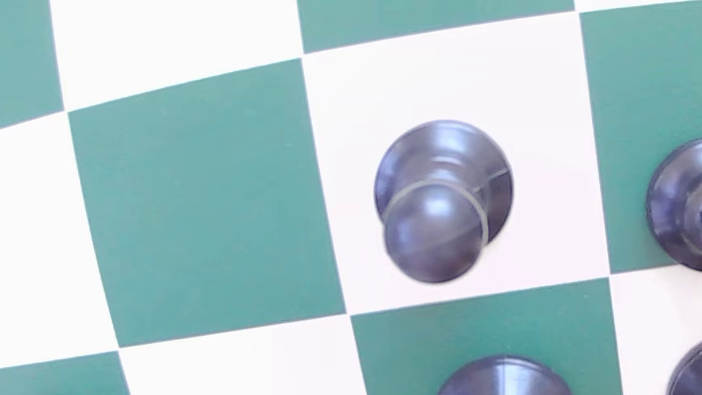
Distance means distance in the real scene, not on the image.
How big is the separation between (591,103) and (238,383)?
0.064 metres

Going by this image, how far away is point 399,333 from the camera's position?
0.137 meters

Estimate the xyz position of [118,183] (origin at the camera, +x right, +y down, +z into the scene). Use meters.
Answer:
(-0.034, -0.003, 0.137)

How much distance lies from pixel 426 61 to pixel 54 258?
0.205 feet

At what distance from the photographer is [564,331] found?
133 millimetres

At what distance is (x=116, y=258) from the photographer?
140 millimetres

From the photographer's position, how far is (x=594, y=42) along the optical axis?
0.124 m

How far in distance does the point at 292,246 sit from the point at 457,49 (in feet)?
0.115

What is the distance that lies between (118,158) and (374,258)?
40mm

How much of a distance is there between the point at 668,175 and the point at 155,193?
0.231 ft

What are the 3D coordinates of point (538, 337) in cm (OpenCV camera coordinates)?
(2.6, 1.9, 13.4)

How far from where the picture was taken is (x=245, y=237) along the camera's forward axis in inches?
5.38

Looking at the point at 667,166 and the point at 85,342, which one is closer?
the point at 667,166

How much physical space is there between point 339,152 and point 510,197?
2.4 centimetres

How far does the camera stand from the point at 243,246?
137 millimetres

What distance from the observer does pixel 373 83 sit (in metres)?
0.129

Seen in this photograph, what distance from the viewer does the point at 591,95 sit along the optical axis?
0.413 feet

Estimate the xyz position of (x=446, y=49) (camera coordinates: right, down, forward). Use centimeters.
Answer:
(1.2, -1.9, 12.7)

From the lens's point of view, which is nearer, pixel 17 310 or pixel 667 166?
pixel 667 166

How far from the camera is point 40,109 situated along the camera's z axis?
0.137 meters
